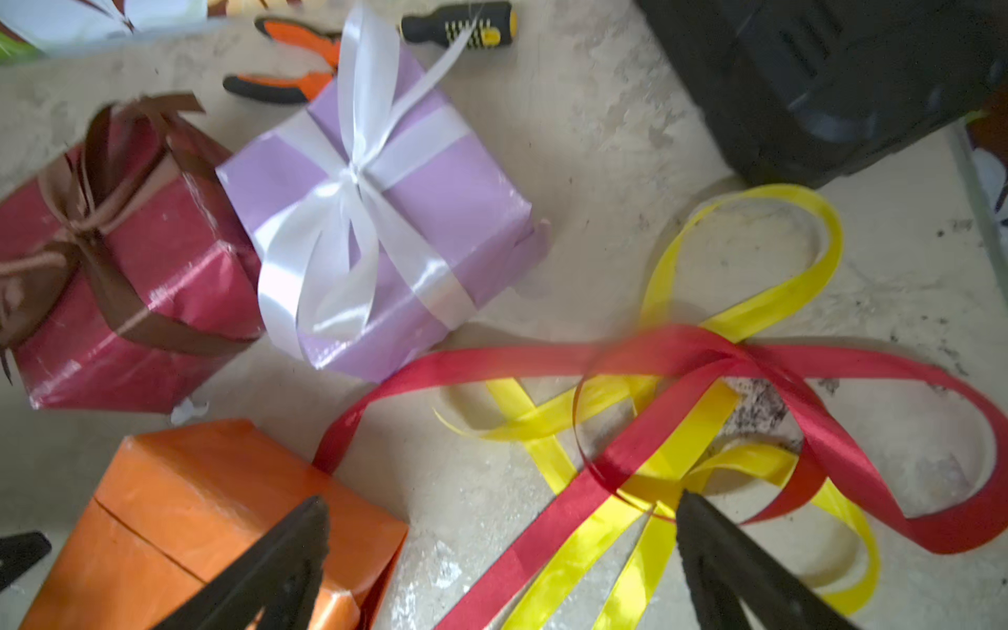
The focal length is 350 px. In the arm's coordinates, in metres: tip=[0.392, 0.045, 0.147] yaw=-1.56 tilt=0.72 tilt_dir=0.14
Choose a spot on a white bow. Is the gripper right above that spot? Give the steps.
White bow: at (350, 179)
Where the gripper would land: (527, 455)
Error right in the image: about -0.083 m
Error up in the image: about 0.131 m
Image right, in the arm's axes = (cos(yaw), sin(yaw)) = (cos(-1.56), sin(-1.56)) = (0.011, -1.000)
Image up, in the arm's axes = (-sin(yaw), cos(yaw)) = (1.000, 0.011)
Move = error right * image right + error up * image up = -0.083 * (0.011, -1.000) + 0.131 * (1.000, 0.011) = (0.130, 0.084) m
New position = tip + move = (0.392, 0.045) + (0.130, 0.084) = (0.522, 0.129) m
Length of the move = sqrt(0.130^2 + 0.084^2) = 0.155 m
Lined up (within 0.02 m)? 0.155 >= 0.02, so no
